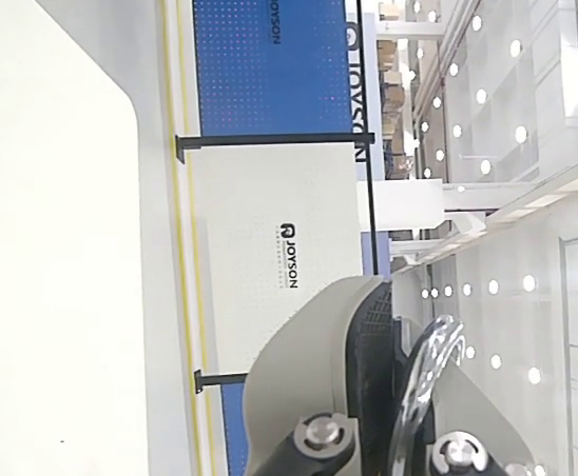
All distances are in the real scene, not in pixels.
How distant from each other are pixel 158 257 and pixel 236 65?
1172 mm

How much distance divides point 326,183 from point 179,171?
2.647ft

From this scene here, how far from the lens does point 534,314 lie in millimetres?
7615

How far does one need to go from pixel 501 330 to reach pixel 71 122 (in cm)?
884.9

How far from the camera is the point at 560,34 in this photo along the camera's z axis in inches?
264.41

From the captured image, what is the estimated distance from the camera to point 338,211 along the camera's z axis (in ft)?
10.016

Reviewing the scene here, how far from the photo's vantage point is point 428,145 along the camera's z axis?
30.329 feet

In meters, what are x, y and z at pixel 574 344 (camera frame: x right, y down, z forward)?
(4.238, 1.533, 6.803)

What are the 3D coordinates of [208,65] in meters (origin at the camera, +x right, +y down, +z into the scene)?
(-0.422, -0.930, 3.108)

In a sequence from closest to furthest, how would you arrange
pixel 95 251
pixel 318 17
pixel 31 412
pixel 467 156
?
pixel 31 412 < pixel 95 251 < pixel 318 17 < pixel 467 156

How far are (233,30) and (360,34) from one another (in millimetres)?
696

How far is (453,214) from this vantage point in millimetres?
8650

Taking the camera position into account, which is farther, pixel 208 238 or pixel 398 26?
pixel 398 26

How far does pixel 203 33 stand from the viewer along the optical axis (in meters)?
3.105

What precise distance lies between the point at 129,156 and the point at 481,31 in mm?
9341

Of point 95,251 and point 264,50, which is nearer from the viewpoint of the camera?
point 95,251

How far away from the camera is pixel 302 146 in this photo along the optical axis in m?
3.073

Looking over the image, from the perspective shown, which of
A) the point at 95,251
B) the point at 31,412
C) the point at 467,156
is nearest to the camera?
the point at 31,412

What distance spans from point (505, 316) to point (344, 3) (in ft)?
21.998

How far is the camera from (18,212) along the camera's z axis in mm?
396

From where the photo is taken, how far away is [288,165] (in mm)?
3082

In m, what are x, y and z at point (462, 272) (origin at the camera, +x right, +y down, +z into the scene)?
(3.245, 0.594, 9.252)

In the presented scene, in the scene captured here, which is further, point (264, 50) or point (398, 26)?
point (398, 26)
